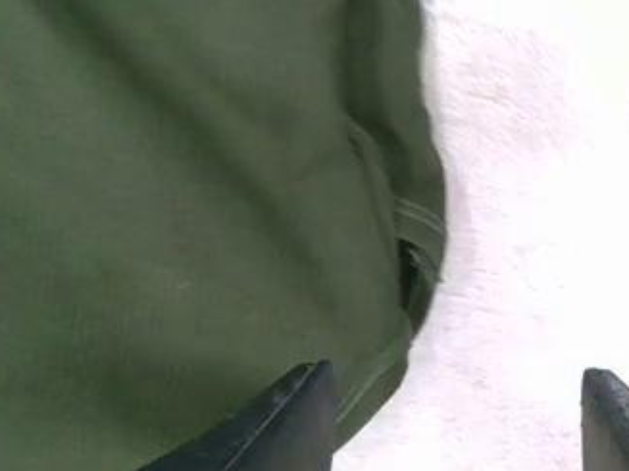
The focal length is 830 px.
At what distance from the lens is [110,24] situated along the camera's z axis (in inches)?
7.70

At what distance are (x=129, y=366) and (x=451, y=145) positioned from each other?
9.4 cm

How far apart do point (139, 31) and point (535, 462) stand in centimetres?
15.2

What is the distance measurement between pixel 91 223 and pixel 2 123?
0.093ft

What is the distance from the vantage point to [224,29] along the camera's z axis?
194mm

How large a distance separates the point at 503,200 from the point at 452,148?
0.74 inches

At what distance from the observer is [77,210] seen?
20.6 cm

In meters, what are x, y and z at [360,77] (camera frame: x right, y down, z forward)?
(0.012, -0.037, 0.197)

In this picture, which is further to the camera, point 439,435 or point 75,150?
point 439,435

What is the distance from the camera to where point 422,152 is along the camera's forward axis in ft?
0.66

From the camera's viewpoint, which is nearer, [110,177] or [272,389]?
[272,389]

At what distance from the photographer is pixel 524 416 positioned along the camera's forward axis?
0.22m

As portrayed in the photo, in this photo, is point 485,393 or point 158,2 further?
point 485,393

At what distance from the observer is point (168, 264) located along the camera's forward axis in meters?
0.21

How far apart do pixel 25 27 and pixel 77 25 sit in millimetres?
11

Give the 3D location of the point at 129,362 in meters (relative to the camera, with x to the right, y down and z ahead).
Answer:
(-0.043, 0.031, 0.213)

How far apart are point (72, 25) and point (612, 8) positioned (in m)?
0.12

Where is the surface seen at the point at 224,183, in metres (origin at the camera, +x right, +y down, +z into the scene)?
(-0.020, -0.012, 0.204)

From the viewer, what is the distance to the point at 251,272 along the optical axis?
21.0 centimetres

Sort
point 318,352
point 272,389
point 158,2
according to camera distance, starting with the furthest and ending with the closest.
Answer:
point 318,352 > point 158,2 > point 272,389

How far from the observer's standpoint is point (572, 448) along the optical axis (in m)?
0.23

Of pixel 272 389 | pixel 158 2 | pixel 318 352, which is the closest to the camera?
pixel 272 389

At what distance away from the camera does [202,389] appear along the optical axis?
217mm
